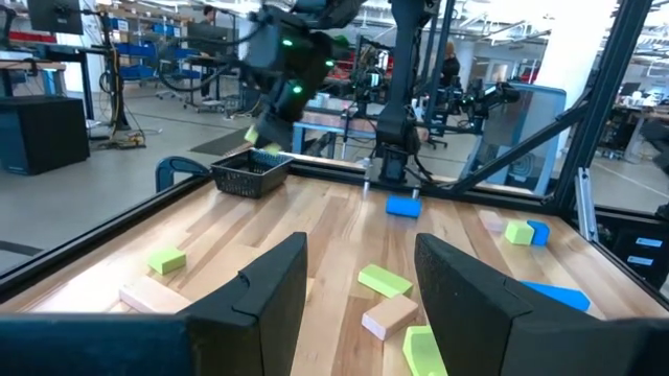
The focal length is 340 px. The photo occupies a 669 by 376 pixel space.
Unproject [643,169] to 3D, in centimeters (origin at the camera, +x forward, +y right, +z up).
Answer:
(415.0, 379.4, 26.9)

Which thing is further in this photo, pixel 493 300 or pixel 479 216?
pixel 479 216

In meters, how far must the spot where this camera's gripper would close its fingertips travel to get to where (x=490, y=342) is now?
0.048

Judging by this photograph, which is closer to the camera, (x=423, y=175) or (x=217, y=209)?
(x=217, y=209)

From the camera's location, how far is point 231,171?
0.619 metres

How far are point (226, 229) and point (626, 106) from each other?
511.7cm

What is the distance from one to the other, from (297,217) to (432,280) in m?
0.496

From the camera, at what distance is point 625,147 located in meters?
4.188

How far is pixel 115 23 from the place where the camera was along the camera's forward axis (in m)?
3.704

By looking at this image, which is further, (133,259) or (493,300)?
(133,259)

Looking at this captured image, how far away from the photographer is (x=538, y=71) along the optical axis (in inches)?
118.01

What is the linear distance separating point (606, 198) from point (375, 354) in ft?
11.217

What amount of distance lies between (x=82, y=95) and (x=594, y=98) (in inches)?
176.18

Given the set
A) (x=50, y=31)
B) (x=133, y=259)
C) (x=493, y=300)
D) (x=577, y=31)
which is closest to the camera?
(x=493, y=300)

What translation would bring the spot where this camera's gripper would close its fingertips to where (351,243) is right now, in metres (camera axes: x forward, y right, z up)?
(0.404, 0.012, -0.060)

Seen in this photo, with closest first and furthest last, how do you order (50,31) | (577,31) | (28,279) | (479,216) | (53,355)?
(53,355)
(28,279)
(479,216)
(577,31)
(50,31)

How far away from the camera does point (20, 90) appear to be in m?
3.261

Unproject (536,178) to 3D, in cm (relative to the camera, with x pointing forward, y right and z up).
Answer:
(191.8, 113.8, 7.6)

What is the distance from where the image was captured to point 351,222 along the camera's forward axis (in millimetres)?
585

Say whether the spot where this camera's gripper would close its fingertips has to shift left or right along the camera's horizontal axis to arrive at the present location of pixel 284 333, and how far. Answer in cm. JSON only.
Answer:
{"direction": "left", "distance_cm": 2.1}

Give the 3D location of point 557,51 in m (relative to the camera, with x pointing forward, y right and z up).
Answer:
(2.837, 1.867, 1.184)

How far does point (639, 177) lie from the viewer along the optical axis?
3723 mm

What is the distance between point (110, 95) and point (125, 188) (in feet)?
5.413

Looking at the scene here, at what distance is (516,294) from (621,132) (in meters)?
5.450

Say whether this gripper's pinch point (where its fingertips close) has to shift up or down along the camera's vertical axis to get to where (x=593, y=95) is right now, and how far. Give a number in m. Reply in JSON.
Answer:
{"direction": "up", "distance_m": 0.205}

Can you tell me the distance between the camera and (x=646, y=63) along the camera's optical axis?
12.537 ft

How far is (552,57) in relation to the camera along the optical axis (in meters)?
2.879
